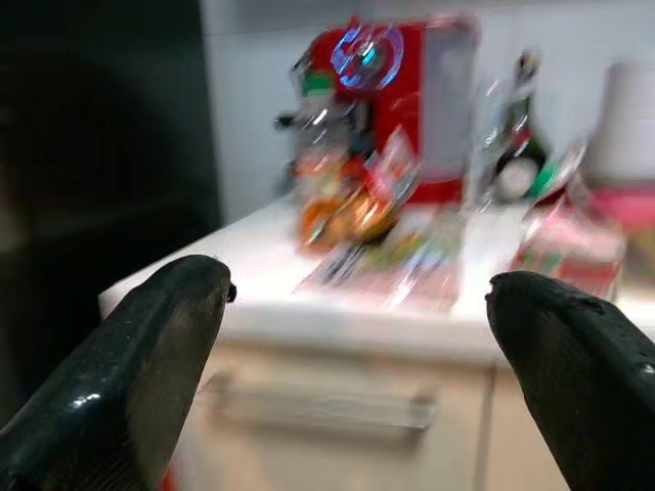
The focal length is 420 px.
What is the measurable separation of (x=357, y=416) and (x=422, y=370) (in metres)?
0.073

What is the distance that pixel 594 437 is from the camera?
6.7 cm

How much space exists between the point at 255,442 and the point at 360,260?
207mm

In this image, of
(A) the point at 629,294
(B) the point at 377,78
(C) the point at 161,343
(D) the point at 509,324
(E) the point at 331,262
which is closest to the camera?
(C) the point at 161,343

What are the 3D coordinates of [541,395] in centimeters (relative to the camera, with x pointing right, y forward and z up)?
(4.3, 8.1, -3.1)

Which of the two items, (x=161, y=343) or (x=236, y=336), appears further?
(x=236, y=336)

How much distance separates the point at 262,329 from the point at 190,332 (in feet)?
0.937

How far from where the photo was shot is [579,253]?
28.6 centimetres

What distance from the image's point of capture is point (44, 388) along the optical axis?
57 millimetres

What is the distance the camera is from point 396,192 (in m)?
0.397

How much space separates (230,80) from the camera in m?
0.885

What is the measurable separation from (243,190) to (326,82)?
1.836 feet

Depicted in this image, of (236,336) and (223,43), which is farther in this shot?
(223,43)

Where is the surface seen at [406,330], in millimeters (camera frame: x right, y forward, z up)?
(63, 322, -71)

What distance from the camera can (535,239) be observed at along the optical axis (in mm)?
297

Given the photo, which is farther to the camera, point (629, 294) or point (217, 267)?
point (629, 294)

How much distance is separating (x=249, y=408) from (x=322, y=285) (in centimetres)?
13.7

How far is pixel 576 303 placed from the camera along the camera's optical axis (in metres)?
0.074

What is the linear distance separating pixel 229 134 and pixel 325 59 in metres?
0.353

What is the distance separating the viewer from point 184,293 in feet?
0.255

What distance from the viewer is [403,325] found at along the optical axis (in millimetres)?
322

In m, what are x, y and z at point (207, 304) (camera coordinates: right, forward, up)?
(-0.025, 0.088, -0.014)

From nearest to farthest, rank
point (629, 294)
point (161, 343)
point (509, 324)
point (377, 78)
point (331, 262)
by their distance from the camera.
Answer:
point (161, 343) < point (509, 324) < point (629, 294) < point (331, 262) < point (377, 78)
